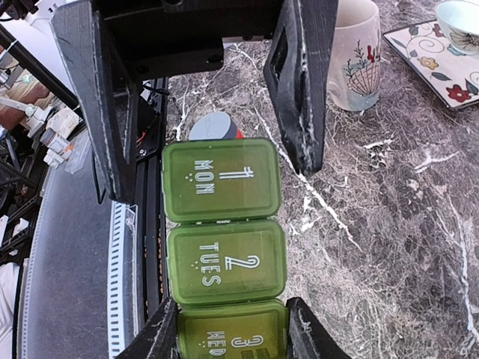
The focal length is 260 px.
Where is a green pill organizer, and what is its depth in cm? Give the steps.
Position in the image: (225, 179)
Edges: (163, 183), (279, 177)
Span in the image = sqrt((279 - 163)**2 + (183 - 177)**2) = 116 px
True span ~ 4.0 cm
Distance = focal length * true span / span in the image = 260 * 4.0 / 116 = 9.0 cm
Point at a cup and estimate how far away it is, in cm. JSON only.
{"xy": [355, 72], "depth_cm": 26.3}
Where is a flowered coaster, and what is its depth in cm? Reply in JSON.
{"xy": [420, 39], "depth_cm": 31.6}
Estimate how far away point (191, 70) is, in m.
0.135
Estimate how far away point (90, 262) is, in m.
0.404
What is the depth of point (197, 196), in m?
0.086
